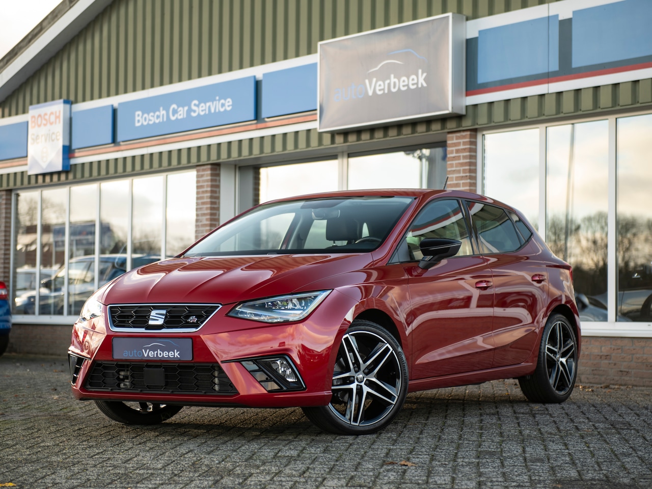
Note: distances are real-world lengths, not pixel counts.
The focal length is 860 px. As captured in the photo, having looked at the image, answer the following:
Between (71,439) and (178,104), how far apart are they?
9105 millimetres

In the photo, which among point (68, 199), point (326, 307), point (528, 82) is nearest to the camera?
point (326, 307)

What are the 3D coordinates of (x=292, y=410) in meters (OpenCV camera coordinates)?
(-0.26, 1.29, 6.70)

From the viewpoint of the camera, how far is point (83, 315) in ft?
18.5

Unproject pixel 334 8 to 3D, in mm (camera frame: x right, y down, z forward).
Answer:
(117, -3279, 11977)

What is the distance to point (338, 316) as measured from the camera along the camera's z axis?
5.07 m

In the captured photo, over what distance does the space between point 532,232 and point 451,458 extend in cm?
322

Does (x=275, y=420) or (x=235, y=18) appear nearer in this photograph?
(x=275, y=420)

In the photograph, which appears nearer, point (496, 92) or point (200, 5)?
point (496, 92)

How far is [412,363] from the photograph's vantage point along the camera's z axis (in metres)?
5.64

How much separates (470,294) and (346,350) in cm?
142

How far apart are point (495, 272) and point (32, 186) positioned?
41.1 feet

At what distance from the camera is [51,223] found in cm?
1662

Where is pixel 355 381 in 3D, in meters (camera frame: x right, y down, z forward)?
(0.18, 0.83, 5.22)

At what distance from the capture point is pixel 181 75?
1398 centimetres

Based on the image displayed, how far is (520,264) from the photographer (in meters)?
6.90

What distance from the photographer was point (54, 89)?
16.3m

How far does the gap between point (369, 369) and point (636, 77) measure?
17.9 ft

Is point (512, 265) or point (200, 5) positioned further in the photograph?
point (200, 5)

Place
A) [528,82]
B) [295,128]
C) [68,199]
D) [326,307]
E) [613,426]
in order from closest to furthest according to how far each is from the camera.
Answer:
[326,307] < [613,426] < [528,82] < [295,128] < [68,199]

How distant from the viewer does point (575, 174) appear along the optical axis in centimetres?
990

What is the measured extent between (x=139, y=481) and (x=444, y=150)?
778 centimetres

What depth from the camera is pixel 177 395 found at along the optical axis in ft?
16.6
